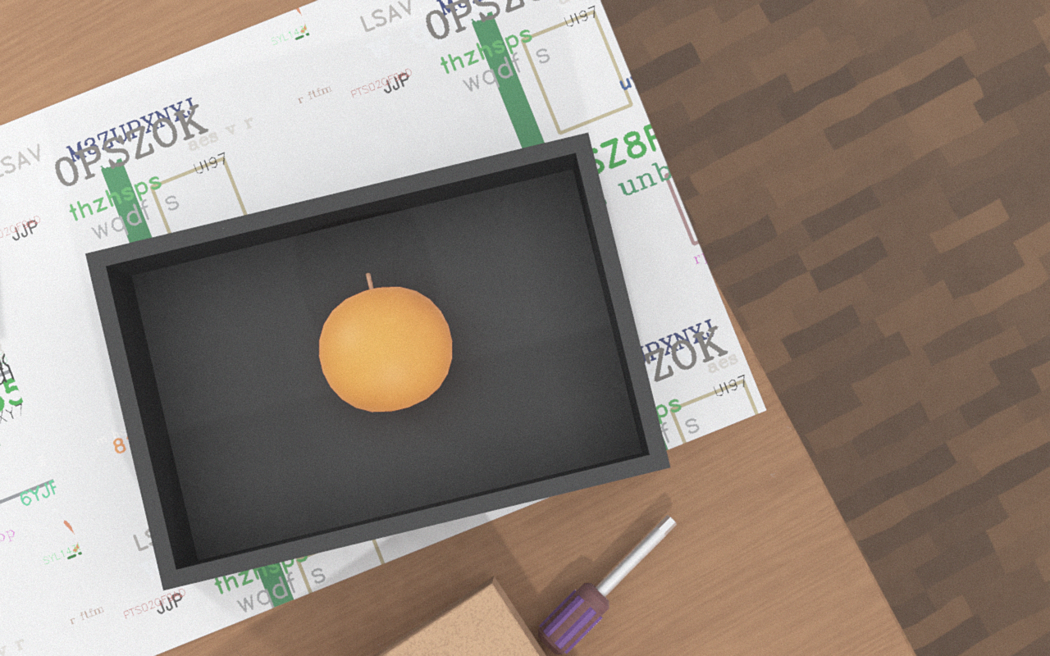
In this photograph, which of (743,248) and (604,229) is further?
(743,248)

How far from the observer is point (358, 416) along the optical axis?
1.161m

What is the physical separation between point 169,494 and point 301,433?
9.1 cm

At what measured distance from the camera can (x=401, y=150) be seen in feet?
3.846

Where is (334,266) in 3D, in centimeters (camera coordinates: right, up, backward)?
(-11.8, 3.8, -116.6)

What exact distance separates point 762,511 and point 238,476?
323 millimetres

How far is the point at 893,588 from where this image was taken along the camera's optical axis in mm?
2013

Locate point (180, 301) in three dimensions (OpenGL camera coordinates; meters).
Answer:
(-0.213, 0.016, -1.165)

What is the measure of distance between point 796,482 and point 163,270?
0.412 m

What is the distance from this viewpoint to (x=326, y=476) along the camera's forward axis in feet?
3.804

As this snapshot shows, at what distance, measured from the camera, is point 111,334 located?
109.2 cm

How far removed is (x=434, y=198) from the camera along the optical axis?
114.6 cm

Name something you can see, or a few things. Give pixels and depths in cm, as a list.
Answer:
- screwdriver (593, 598): 113.8 cm

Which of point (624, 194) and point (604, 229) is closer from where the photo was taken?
point (604, 229)

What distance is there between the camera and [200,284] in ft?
3.824

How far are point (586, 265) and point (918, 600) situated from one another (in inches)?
38.80

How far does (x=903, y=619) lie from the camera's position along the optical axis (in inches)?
79.21

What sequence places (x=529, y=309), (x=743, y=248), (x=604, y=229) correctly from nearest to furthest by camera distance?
(x=604, y=229) < (x=529, y=309) < (x=743, y=248)
